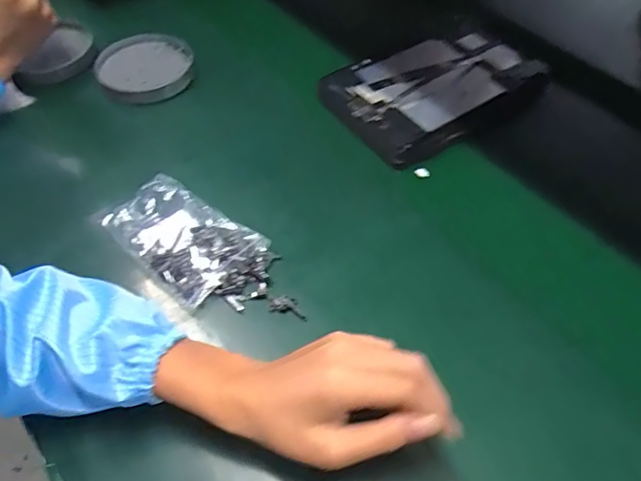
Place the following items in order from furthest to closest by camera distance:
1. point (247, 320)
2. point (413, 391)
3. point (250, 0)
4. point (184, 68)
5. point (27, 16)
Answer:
point (250, 0)
point (184, 68)
point (27, 16)
point (247, 320)
point (413, 391)

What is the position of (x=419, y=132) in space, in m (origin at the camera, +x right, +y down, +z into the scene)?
(0.107, -0.117, 0.549)

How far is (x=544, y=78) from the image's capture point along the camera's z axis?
1.975ft

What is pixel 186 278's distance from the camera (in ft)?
1.436

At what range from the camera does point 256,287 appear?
443mm

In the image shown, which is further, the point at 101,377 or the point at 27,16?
the point at 27,16

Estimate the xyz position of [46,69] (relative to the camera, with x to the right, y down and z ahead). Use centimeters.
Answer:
(-33.4, -20.8, 61.5)

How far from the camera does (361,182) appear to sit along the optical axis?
21.02 inches

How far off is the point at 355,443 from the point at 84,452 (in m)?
0.212

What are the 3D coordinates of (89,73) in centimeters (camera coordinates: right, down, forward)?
(-29.0, -20.9, 63.3)

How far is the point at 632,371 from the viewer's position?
0.422 metres

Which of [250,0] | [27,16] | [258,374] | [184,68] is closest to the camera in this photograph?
[258,374]

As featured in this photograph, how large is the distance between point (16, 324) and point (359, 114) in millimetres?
394

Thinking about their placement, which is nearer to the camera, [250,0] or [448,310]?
[448,310]

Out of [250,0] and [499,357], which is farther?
[250,0]

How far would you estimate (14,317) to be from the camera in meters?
0.323

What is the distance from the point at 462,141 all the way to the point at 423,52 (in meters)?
0.134

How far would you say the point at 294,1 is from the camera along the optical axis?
1.446 meters

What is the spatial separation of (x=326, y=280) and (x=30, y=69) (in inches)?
18.10

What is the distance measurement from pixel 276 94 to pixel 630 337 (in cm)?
45.0

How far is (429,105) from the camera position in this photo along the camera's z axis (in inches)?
23.09

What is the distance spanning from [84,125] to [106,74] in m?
0.068

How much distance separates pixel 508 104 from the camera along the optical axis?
600 mm
